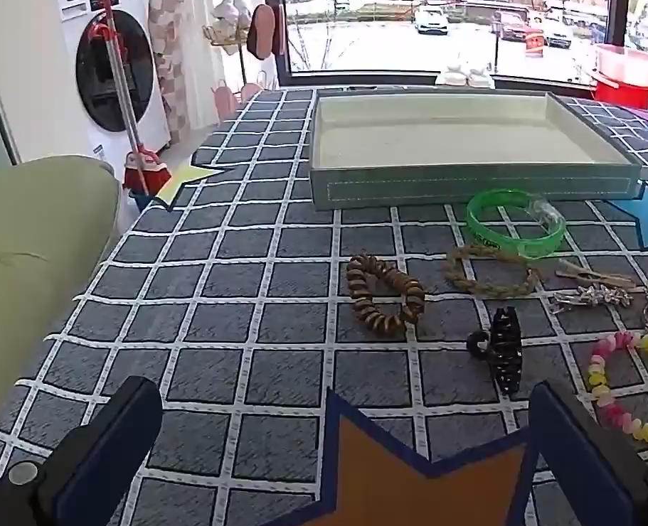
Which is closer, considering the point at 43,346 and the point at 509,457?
the point at 509,457

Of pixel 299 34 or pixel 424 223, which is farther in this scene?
pixel 299 34

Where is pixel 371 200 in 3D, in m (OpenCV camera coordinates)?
(0.036, -0.047, 0.332)

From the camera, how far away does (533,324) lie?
0.745 feet

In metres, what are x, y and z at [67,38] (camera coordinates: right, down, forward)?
(-0.870, -0.744, 1.146)

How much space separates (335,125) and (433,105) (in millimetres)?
118

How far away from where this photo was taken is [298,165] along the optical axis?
40.6 centimetres

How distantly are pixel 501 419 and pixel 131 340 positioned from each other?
207 mm

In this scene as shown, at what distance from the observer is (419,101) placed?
18.77 inches

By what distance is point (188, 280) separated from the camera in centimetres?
28.3

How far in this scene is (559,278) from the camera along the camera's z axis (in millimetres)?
255

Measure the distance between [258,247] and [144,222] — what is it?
0.380 ft

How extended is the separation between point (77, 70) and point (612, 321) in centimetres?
160.0

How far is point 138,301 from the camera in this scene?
0.27m

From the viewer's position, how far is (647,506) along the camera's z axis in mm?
52

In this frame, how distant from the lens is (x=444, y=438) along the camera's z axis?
0.18 meters

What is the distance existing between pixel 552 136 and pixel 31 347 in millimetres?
633

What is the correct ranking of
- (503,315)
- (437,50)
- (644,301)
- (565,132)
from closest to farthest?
(503,315), (644,301), (565,132), (437,50)

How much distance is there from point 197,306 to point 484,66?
7.138ft

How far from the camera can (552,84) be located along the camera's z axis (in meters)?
1.88

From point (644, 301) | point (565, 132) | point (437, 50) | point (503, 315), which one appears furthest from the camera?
point (437, 50)

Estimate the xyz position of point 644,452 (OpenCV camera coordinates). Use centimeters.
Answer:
(15.0, 9.1, 15.2)

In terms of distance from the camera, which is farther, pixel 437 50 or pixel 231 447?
pixel 437 50
